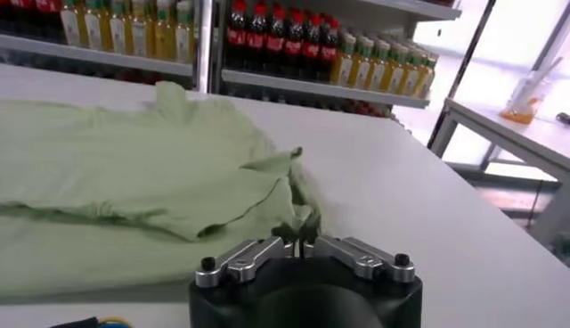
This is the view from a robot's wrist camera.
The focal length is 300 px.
Give the depth of point column 24, row 18 relative to the camera. Use a full sentence. Point column 24, row 18 is at a depth of 978 millimetres.
How far is the shirt at column 134, row 168 from where the picture was taken? Use a full sentence. The distance from the camera to the shirt at column 134, row 168 is 340 millimetres.
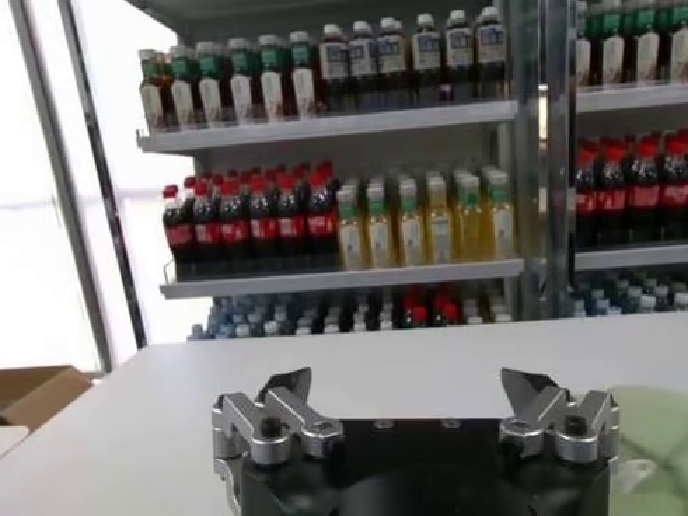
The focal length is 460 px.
Give the depth of point column 201, row 94 relative to the camera. Use a full sentence. Point column 201, row 94 is at a depth of 1124 millimetres.
How far is point column 31, row 197 from where the picture was taken? Use a full sentence. The distance from the camera to point column 31, row 197 is 1967 millimetres.
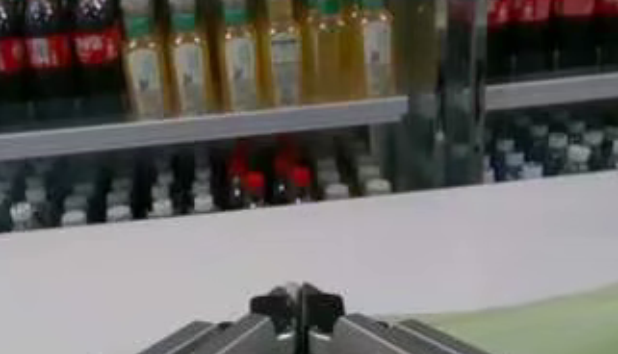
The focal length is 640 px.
Give the depth of point column 291, row 268 relative to the camera. Use a full sentence. Point column 291, row 268 is at a depth of 390 millimetres.
How far is point column 534, row 120 from where the picture was taken? Use a full sentence. The distance from the camera to point column 534, row 120 is 1298 millimetres.
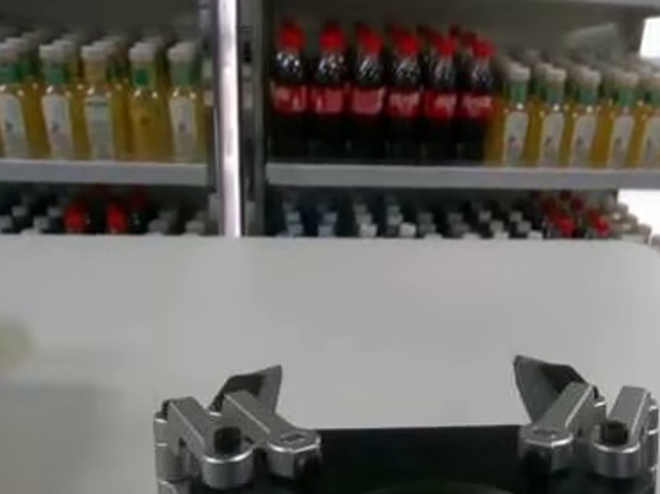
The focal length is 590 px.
Give the depth of point column 89, row 79 relative to the camera. Use a full sentence. Point column 89, row 79 is at a depth of 1080 millimetres.
How far is point column 474, row 100 from where the picture was taken? Use a full sentence. The distance from the camera to point column 474, row 100 is 1104 millimetres.
